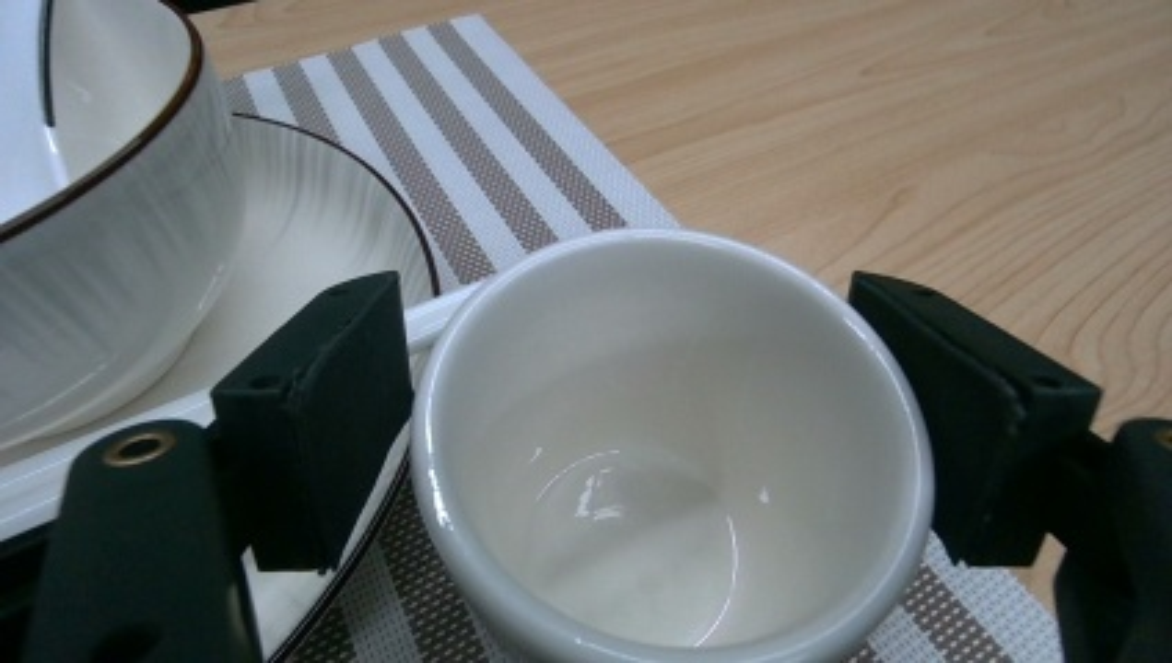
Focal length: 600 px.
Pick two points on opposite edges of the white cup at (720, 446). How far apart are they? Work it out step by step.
Actual size ~ 6.3 cm
Endpoints: (416, 446), (927, 446)
Apparent size = 927 - 416 = 511 px
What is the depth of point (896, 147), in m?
0.223
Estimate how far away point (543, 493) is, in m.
0.116
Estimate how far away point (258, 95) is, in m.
0.237
